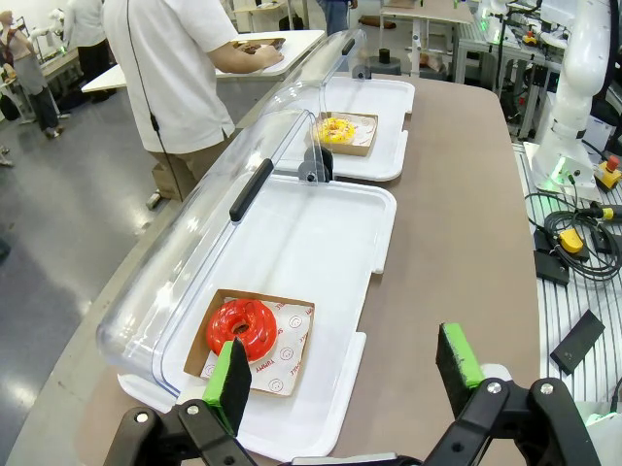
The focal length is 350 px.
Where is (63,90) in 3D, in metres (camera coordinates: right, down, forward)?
(-3.115, -1.865, 3.406)

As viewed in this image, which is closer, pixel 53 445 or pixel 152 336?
pixel 152 336

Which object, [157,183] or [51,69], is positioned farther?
[51,69]

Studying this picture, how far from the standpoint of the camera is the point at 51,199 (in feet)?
7.116

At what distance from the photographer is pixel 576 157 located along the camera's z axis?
0.750 meters

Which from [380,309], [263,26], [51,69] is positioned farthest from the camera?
[263,26]

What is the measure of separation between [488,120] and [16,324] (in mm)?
2357

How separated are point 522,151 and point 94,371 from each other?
6.086 feet

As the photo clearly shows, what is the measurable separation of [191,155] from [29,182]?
2543mm

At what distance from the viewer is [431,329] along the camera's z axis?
1.475 feet

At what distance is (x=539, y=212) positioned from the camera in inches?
30.31

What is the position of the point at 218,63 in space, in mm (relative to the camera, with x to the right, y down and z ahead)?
(-242, -459, 829)

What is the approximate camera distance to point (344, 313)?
0.473m

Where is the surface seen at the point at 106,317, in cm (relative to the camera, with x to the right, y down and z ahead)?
(-20.9, 8.2, 31.4)

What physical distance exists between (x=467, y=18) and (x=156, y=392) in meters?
2.416

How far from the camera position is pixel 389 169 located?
652 millimetres

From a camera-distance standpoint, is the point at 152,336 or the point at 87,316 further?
the point at 87,316

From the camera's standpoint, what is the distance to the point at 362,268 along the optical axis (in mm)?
519

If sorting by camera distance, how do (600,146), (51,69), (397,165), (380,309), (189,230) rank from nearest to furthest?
(189,230), (380,309), (397,165), (600,146), (51,69)

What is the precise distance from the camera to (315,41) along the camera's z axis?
53.24 inches

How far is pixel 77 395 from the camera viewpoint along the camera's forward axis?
3.903ft

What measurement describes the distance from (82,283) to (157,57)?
1.406 m

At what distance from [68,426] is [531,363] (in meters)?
1.621
